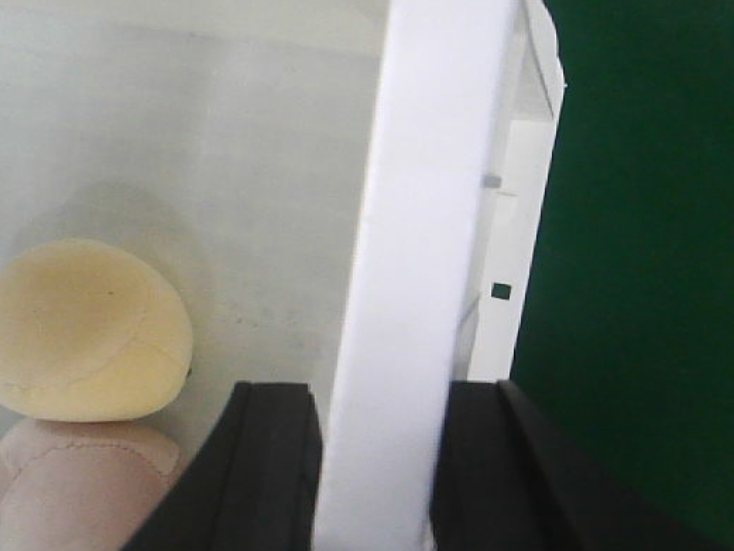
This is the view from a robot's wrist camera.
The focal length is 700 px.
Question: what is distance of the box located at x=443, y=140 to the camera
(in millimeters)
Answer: In this image, the depth of the box located at x=443, y=140 is roughly 84 mm.

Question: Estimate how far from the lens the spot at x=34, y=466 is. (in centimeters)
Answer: The spot at x=34, y=466 lies at roughly 28 cm from the camera.

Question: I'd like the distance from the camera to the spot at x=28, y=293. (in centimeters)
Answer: From the lens, the spot at x=28, y=293 is about 28 cm away.

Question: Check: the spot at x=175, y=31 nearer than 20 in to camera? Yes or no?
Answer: Yes.

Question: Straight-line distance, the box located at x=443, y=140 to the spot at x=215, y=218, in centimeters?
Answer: The vector from the box located at x=443, y=140 to the spot at x=215, y=218 has a length of 28 cm.

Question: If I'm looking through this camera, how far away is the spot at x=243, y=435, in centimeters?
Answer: The depth of the spot at x=243, y=435 is 9 cm.

